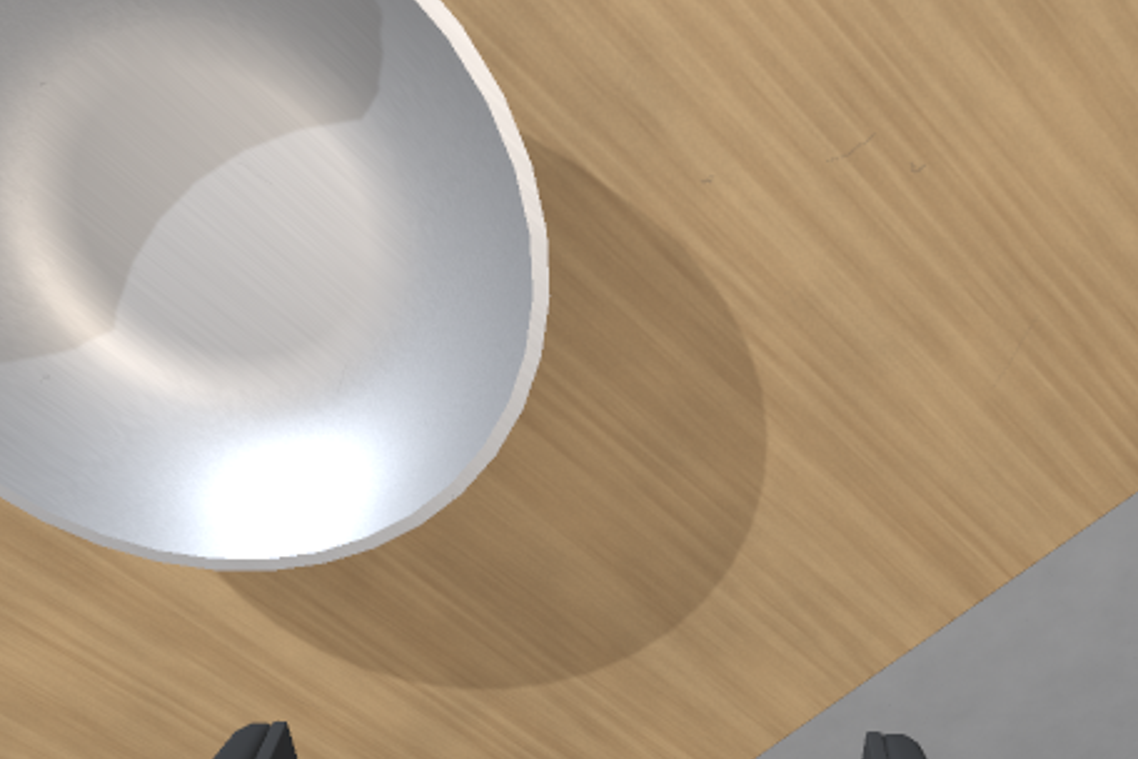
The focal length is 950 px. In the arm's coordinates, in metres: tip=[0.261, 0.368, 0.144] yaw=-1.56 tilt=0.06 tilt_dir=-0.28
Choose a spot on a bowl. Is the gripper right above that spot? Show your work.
Bowl: at (180, 200)
Where the gripper would land: (614, 355)
Error right in the image: about -0.085 m
Error up in the image: about 0.034 m
Image right, in the arm's axes = (cos(yaw), sin(yaw)) = (cos(-1.56), sin(-1.56)) = (0.011, -1.000)
Image up, in the arm's axes = (-sin(yaw), cos(yaw)) = (1.000, 0.011)
Move = error right * image right + error up * image up = -0.085 * (0.011, -1.000) + 0.034 * (1.000, 0.011) = (0.033, 0.085) m
Goal = tip + move = (0.261, 0.368) + (0.033, 0.085) = (0.294, 0.453) m
Distance to move = sqrt(0.033^2 + 0.085^2) = 0.091 m
Lined up (within 0.02 m)? 0.091 >= 0.02, so no
